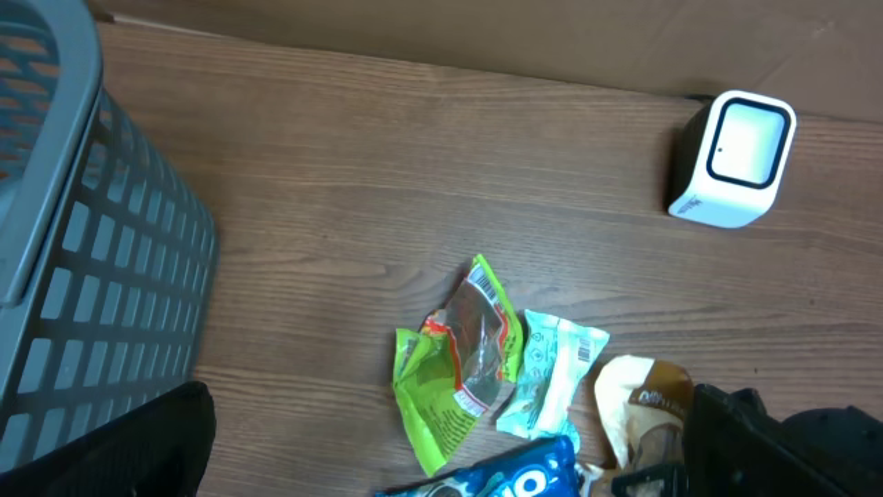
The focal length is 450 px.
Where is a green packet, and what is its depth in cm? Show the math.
Location: (458, 358)
Opposite edges: (403, 414), (514, 309)
Size in the image = sqrt((514 - 403)**2 + (414 - 309)**2) = 153 px
Real size ~ 14.6 cm
Depth = focal length * real size / size in the image = 450 * 14.6 / 153 = 42.9 cm
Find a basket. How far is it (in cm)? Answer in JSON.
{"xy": [108, 240], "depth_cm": 27.1}
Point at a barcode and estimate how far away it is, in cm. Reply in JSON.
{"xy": [479, 280], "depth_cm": 43.0}
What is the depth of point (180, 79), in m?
0.526
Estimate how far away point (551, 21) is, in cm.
47.6
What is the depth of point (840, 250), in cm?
51.6
